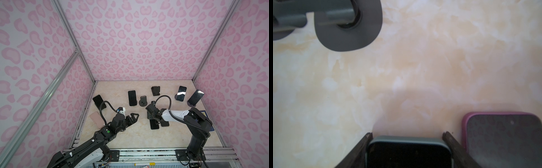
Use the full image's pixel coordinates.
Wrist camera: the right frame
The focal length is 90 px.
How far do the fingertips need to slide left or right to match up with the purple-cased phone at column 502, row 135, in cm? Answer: Right: 9.0 cm.
